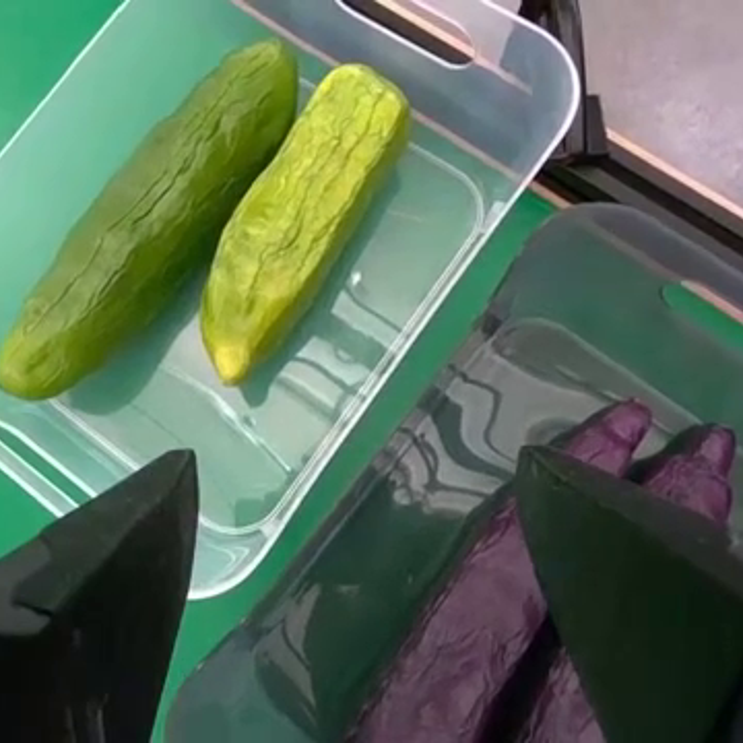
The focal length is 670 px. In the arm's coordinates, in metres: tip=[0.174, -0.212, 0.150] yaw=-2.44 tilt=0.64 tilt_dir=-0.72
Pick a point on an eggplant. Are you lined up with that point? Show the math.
Eggplant: at (471, 638)
Spot straight below the gripper: (354, 522)
Offset right in the picture ≈ 0.034 m
Offset up in the picture ≈ -0.035 m
Picture right, in the arm's axes = (cos(yaw), sin(yaw)) = (cos(-2.44), sin(-2.44)) = (-0.764, -0.645)
Picture up, in the arm's axes = (-sin(yaw), cos(yaw)) = (0.645, -0.764)
Move = offset right × picture right + offset up × picture up = 0.034 × (-0.764, -0.645) + (-0.035) × (0.645, -0.764) = (-0.049, 0.005) m
Target = tip + move = (0.174, -0.212) + (-0.049, 0.005) = (0.125, -0.207) m
Distance to move = √((-0.049)² + 0.005²) = 0.049 m
Lined up (within 0.02 m)? 0.049 ≥ 0.02, so no
